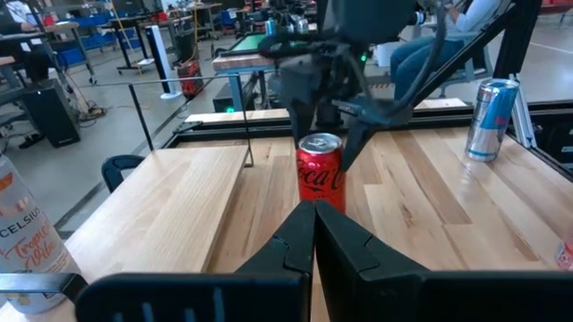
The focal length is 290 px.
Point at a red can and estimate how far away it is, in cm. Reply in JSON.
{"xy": [319, 152], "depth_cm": 35.3}
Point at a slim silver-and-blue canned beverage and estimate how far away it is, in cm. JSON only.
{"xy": [498, 92], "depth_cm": 45.1}
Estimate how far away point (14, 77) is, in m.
3.264
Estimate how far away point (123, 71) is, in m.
4.729
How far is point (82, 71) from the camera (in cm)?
466.1
